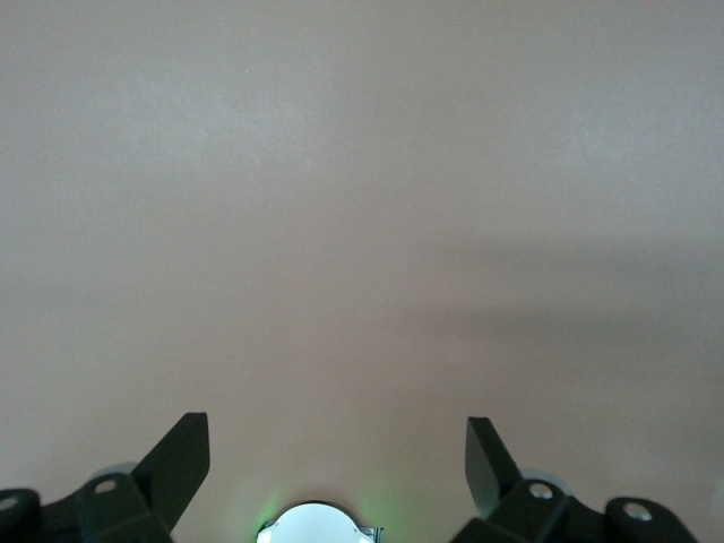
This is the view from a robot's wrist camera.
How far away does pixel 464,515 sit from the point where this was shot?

The camera sees pixel 464,515 at a depth of 27.5 inches.

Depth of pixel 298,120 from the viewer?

From where the picture was taken, pixel 298,120 is about 22.4 inches away.

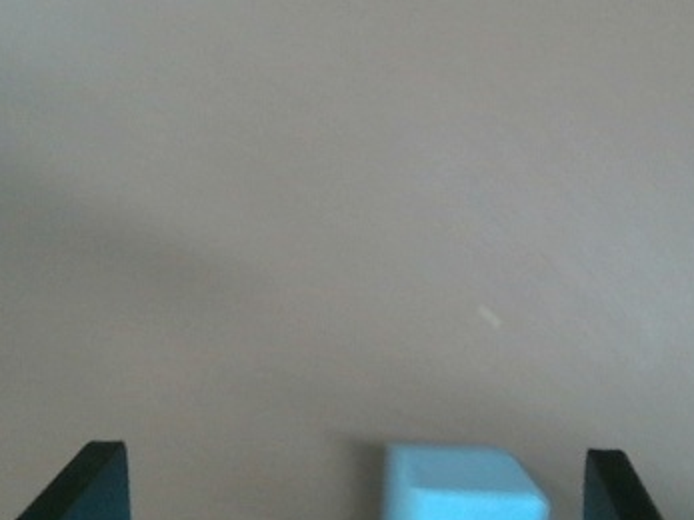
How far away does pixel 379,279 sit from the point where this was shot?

The camera sees pixel 379,279 at a depth of 14.9 inches.

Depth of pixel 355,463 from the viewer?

From where the picture was taken, pixel 355,463 is about 15.2 inches away.

